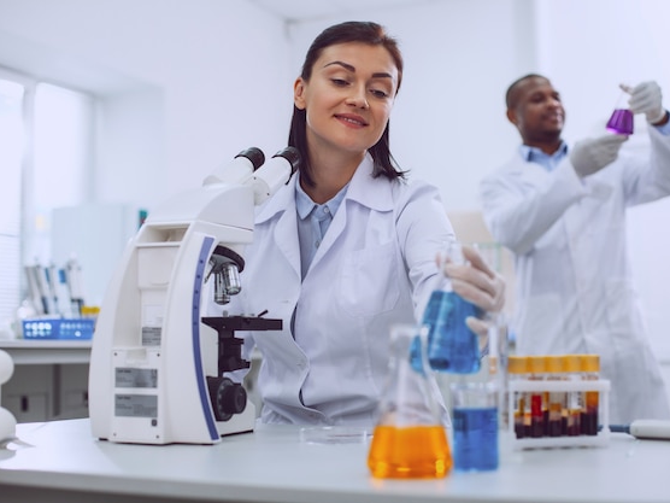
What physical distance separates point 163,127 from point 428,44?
171 centimetres

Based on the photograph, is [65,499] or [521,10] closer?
[65,499]

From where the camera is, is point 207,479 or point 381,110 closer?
point 207,479

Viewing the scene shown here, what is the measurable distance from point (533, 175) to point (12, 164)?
90.8 inches

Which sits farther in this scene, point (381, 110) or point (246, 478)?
point (381, 110)

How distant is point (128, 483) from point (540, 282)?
241 centimetres

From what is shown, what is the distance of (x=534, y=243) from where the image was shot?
3208 millimetres

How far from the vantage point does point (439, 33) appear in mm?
5137

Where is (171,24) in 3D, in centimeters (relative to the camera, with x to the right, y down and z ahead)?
(-82, -114, 446)

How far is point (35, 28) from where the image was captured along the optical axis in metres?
3.67

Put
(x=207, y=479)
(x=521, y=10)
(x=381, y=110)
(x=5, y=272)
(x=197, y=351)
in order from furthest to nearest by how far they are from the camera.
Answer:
(x=521, y=10) → (x=5, y=272) → (x=381, y=110) → (x=197, y=351) → (x=207, y=479)

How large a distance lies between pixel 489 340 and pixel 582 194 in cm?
199

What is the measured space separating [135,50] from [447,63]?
183cm

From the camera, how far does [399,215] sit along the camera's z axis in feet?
5.97

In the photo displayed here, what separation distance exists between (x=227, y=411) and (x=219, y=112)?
11.8 ft

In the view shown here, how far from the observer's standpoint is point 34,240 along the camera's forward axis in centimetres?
409

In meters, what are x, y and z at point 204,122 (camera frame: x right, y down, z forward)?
(-0.69, -0.68, 4.66)

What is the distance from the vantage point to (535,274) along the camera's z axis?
3216mm

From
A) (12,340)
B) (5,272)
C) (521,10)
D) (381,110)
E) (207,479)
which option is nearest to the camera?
(207,479)

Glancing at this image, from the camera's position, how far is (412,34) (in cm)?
520

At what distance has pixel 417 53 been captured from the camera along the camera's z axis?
5.18 meters

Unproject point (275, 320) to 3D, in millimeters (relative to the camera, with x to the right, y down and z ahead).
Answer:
(-105, 121, 1553)

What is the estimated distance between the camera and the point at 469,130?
4968 millimetres
